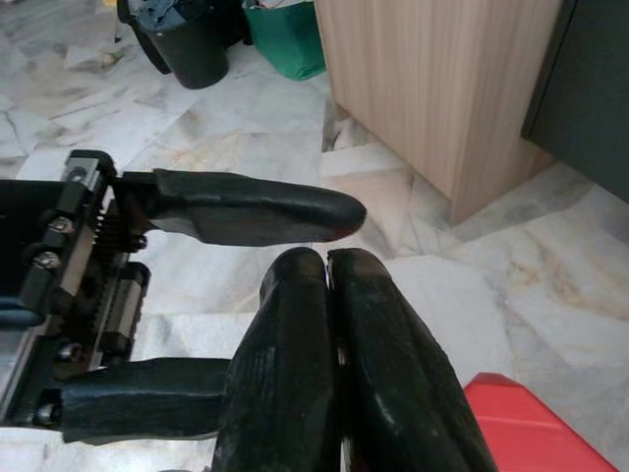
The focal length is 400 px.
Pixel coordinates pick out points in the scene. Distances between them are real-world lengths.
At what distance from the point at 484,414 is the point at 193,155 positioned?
48.59 inches

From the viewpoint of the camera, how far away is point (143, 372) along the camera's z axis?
0.10 meters

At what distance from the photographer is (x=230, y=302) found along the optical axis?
103.1 cm

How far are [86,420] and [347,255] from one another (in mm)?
76

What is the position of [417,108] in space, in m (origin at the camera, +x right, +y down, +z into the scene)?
(0.231, -0.273, 0.874)

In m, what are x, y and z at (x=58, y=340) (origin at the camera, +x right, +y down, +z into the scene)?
(-0.070, 0.030, 0.109)

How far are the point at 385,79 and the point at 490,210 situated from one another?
42.7 centimetres

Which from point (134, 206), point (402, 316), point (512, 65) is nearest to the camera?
point (402, 316)

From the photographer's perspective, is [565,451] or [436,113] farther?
[436,113]

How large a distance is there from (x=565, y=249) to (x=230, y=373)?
1.05 metres

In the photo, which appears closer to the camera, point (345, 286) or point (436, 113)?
point (345, 286)

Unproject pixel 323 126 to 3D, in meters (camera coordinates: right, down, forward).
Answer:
(0.037, -0.353, 1.320)

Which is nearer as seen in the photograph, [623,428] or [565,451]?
[565,451]

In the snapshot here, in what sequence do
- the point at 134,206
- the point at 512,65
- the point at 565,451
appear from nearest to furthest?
the point at 134,206 < the point at 565,451 < the point at 512,65

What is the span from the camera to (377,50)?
88.6 cm

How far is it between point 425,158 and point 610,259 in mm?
473

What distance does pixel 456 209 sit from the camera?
3.134ft

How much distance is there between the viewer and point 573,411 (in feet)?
2.47

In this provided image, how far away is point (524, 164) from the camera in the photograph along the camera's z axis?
3.162 feet

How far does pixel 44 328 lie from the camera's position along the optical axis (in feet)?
0.35

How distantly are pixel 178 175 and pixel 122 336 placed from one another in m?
0.06

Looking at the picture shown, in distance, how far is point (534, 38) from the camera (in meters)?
0.68

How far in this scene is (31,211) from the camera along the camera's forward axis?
0.11 metres
